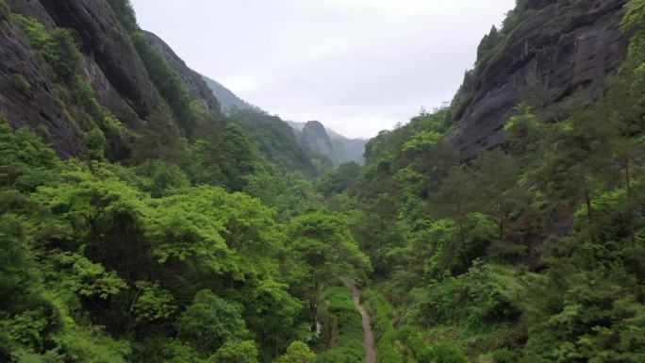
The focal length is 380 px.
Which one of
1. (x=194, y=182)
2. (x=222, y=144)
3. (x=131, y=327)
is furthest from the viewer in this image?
(x=222, y=144)

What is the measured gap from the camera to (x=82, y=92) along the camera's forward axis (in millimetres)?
31156

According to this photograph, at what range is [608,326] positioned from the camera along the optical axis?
12.0 meters

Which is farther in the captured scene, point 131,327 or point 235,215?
point 235,215

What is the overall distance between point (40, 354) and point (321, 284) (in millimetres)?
18759

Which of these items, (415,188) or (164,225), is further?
(415,188)

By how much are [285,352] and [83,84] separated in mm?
26827

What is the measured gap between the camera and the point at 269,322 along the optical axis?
18.9 meters

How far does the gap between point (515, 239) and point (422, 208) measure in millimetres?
21643

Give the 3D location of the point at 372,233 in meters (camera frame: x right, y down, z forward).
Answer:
(5.19, 5.44, 40.16)

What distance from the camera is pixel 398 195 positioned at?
50.4 metres

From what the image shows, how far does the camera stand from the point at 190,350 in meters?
14.1

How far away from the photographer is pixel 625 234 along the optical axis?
15180 millimetres

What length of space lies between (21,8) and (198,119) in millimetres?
27312

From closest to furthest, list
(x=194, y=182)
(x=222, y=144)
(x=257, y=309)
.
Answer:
1. (x=257, y=309)
2. (x=194, y=182)
3. (x=222, y=144)

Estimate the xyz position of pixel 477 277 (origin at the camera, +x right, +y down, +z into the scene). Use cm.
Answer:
(881, 546, 2175)

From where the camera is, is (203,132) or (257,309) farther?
(203,132)

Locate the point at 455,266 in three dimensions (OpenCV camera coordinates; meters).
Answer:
(9.07, 5.77, 26.03)

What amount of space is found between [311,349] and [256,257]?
8.00 meters

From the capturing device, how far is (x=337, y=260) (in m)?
25.7

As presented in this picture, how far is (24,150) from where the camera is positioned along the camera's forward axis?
16.7m

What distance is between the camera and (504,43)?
1983 inches

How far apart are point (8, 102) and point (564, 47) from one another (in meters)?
47.6
